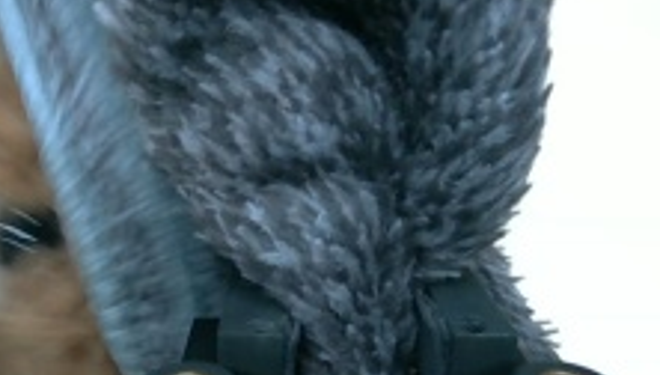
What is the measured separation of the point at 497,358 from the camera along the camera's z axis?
2.97 inches

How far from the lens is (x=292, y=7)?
0.261ft

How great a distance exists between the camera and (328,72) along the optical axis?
80 mm

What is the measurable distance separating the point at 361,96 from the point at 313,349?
32mm

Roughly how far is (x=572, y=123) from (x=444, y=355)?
0.217 meters

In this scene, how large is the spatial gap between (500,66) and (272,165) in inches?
1.17

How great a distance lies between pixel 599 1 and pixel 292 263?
288mm

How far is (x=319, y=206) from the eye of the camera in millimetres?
79

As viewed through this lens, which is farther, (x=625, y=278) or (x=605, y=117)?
(x=605, y=117)

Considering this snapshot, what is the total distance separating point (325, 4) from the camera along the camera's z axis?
79 mm

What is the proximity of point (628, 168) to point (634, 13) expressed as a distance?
9.3 cm

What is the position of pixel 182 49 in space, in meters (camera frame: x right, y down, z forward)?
(-0.018, -0.017, 0.080)

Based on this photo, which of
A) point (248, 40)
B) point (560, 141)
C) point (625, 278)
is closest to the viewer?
point (248, 40)

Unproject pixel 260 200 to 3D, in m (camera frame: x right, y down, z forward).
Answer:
(-0.009, 0.002, 0.081)

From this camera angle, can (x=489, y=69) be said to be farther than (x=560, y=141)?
No

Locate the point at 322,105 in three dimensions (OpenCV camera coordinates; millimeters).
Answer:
(-1, -10, 79)

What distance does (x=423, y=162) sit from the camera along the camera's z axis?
0.084m

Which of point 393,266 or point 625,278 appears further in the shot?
point 625,278

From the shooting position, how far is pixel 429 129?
3.26 inches

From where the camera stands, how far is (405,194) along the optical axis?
8.4 cm

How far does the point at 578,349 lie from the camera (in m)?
0.214

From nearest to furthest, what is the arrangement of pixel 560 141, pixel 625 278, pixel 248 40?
1. pixel 248 40
2. pixel 625 278
3. pixel 560 141
